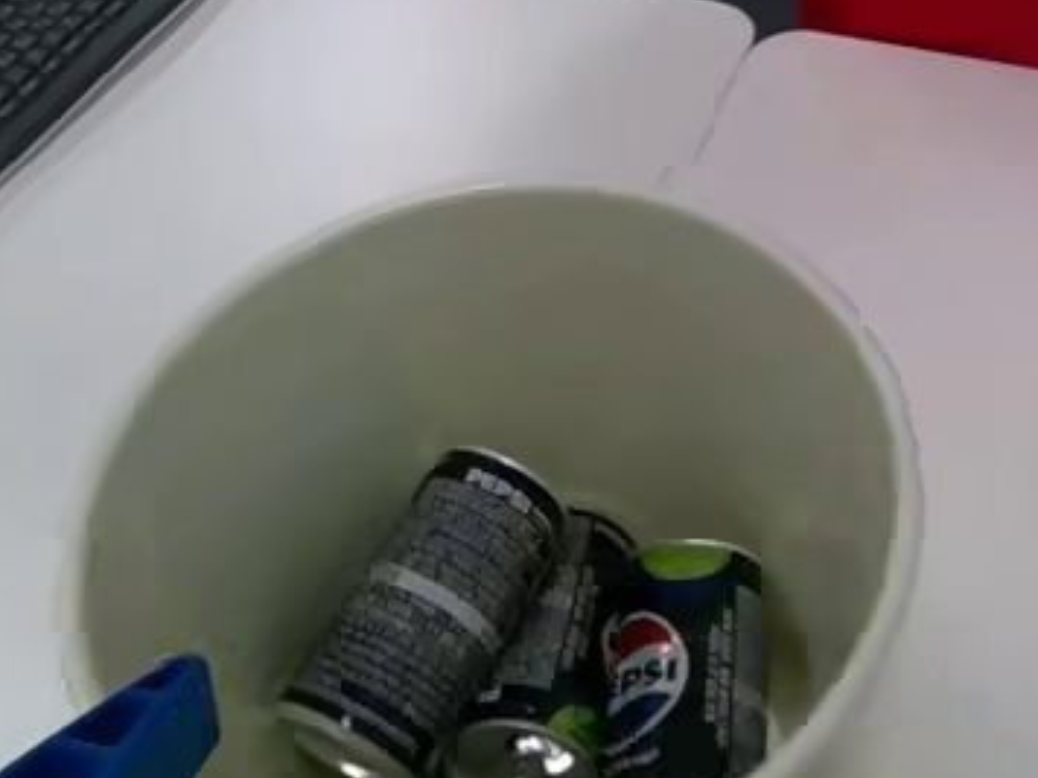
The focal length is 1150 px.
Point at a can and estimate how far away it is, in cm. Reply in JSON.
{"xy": [470, 549], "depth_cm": 36.9}
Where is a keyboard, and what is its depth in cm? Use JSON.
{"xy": [33, 45], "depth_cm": 77.4}
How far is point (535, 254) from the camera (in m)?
0.366
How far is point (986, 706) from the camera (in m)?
0.462
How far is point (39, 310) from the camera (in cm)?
64.4
